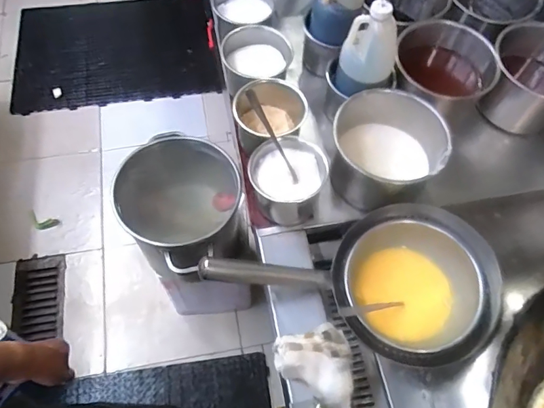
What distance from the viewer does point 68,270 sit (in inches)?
57.37

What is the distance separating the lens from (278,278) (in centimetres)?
65.2

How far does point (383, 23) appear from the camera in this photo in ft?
2.165

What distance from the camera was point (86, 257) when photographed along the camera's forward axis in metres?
1.479

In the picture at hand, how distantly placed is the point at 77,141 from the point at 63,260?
48.2 centimetres

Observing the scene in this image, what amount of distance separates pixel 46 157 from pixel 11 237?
12.00 inches

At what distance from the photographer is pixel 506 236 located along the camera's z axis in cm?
84.9

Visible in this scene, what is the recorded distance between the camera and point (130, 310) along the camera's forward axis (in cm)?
141.1

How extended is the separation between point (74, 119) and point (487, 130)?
4.847 ft

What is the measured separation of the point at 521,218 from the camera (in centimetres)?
83.5

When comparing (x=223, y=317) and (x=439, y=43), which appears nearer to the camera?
(x=439, y=43)

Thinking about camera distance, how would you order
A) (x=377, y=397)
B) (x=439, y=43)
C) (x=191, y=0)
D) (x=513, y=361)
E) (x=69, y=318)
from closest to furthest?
(x=513, y=361) < (x=377, y=397) < (x=439, y=43) < (x=69, y=318) < (x=191, y=0)

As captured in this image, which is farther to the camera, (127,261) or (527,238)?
(127,261)

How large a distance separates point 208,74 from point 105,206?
2.356ft

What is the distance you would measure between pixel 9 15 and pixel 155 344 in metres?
1.410

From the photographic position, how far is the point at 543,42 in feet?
2.599

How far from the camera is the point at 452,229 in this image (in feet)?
2.294

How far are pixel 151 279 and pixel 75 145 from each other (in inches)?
24.37

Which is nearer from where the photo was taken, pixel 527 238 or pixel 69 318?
pixel 527 238

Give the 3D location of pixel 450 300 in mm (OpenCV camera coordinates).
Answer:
(266, 144, 682)

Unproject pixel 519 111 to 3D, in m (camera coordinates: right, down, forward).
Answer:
(0.440, -0.164, 0.815)

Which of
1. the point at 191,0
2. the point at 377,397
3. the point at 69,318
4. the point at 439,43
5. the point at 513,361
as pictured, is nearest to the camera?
the point at 513,361

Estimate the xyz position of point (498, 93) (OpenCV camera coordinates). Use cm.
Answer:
(40.0, -19.5, 81.0)
